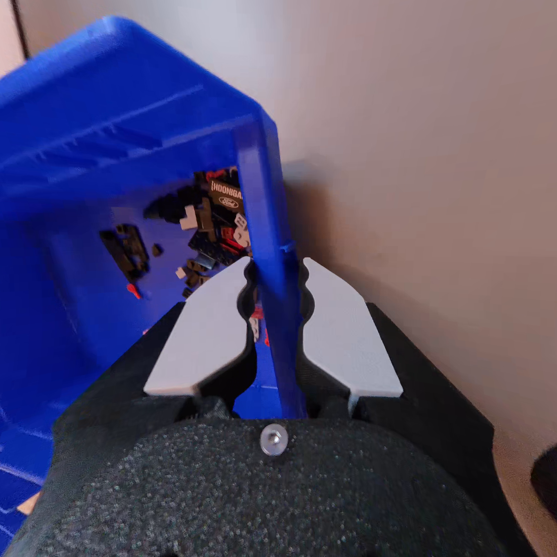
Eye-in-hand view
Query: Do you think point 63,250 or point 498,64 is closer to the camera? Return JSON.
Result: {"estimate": "point 498,64"}
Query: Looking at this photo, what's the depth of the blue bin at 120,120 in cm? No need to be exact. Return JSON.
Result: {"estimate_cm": 9}
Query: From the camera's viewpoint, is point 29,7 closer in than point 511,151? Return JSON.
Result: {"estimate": false}
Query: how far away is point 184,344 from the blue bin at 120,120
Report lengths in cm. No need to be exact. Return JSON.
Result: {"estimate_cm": 9}
